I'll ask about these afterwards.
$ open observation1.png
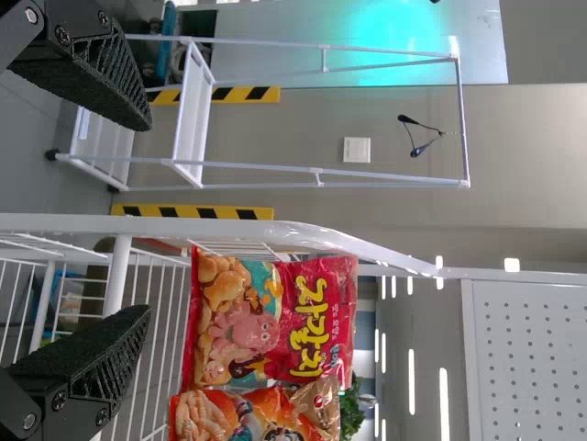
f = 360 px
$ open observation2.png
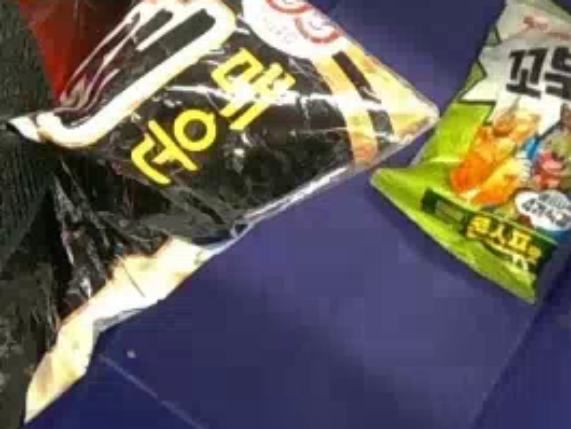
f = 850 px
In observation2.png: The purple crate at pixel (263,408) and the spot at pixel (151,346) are 0.06 m apart.
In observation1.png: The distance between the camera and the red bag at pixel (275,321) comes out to 0.42 m.
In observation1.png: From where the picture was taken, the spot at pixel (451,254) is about 2.00 m away.
